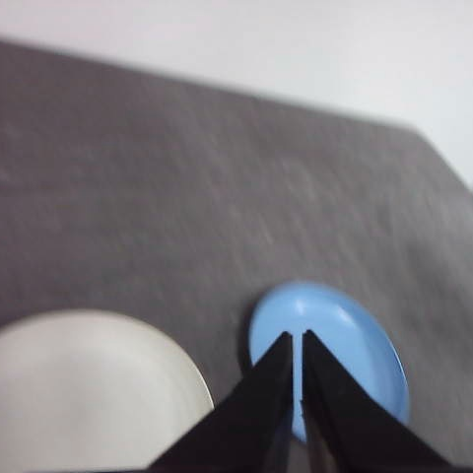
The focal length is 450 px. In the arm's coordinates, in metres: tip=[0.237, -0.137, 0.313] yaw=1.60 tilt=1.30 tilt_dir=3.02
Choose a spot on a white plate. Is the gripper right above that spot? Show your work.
White plate: pixel (79, 389)
Going straight down, the gripper lands: below the picture
Offset right in the picture ≈ -0.058 m
Offset up in the picture ≈ 0.133 m
Picture right, in the arm's axes = (cos(yaw), sin(yaw)) = (cos(1.60), sin(1.60)) = (-0.029, 1.000)
Picture up, in the arm's axes = (-sin(yaw), cos(yaw)) = (-1.000, -0.029)
Move = offset right · picture right + offset up · picture up = -0.058 · (-0.029, 1.000) + 0.133 · (-1.000, -0.029) = (-0.131, -0.062) m
Target = tip + move = (0.237, -0.137) + (-0.131, -0.062) = (0.106, -0.199) m
Length of the move = √((-0.131)² + (-0.062)²) = 0.145 m
Lined up (within 0.02 m)? 0.145 ≥ 0.02, so no
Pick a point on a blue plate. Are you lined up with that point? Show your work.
Blue plate: pixel (355, 345)
Going straight down, the gripper lands: below the picture
Offset right in the picture ≈ 0.217 m
Offset up in the picture ≈ 0.271 m
Picture right, in the arm's axes = (cos(yaw), sin(yaw)) = (cos(1.60), sin(1.60)) = (-0.029, 1.000)
Picture up, in the arm's axes = (-sin(yaw), cos(yaw)) = (-1.000, -0.029)
Move = offset right · picture right + offset up · picture up = 0.217 · (-0.029, 1.000) + 0.271 · (-1.000, -0.029) = (-0.277, 0.209) m
Target = tip + move = (0.237, -0.137) + (-0.277, 0.209) = (-0.040, 0.072) m
Length of the move = √((-0.277)² + 0.209²) = 0.347 m
Lined up (within 0.02 m)? 0.347 ≥ 0.02, so no
